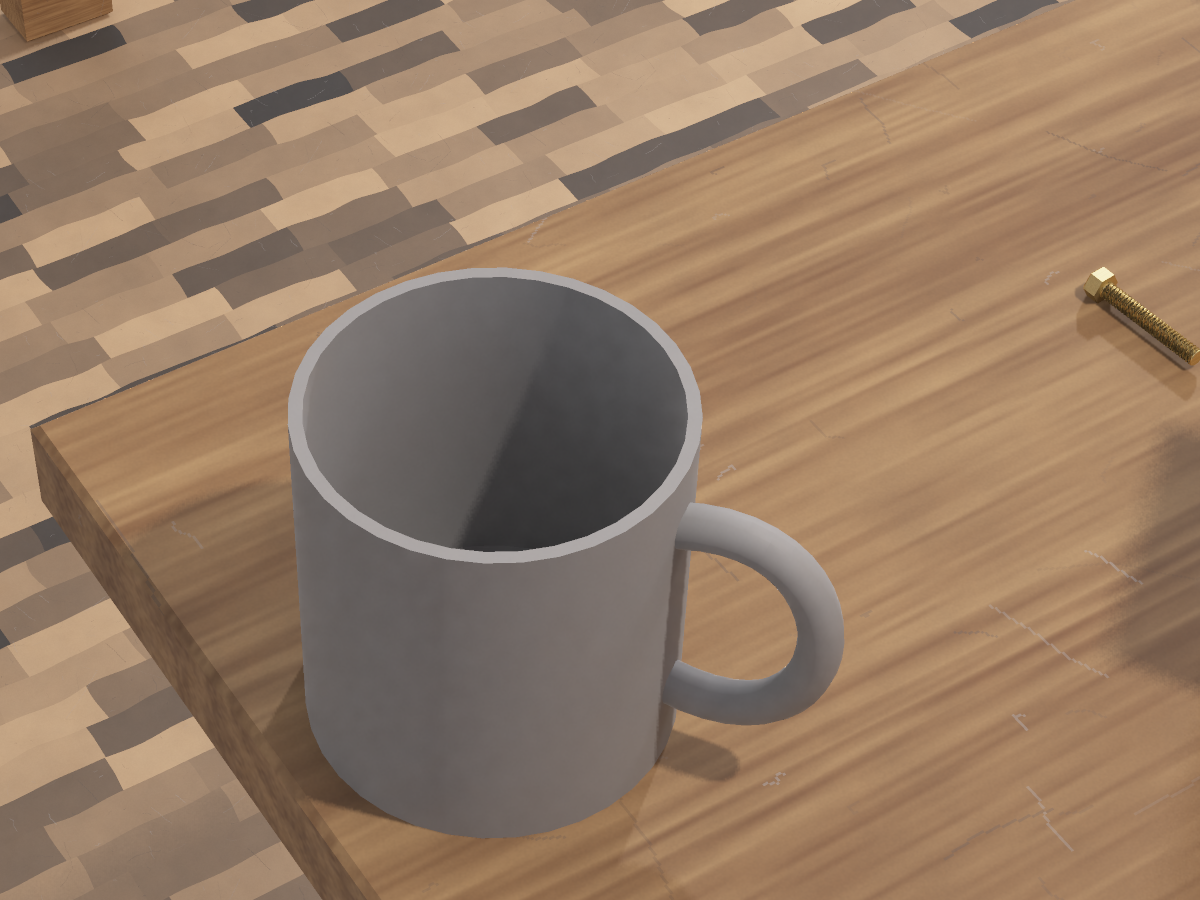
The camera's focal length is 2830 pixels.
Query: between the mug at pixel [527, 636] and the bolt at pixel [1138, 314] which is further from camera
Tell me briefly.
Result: That would be the bolt.
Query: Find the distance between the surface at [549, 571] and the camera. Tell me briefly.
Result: 56 centimeters.
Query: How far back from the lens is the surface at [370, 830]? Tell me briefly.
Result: The camera is 62 centimeters from the surface at [370, 830].
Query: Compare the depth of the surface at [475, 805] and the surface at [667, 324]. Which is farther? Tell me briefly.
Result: The surface at [667, 324], I'd say.
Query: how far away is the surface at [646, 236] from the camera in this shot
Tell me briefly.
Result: 75 centimeters, roughly.
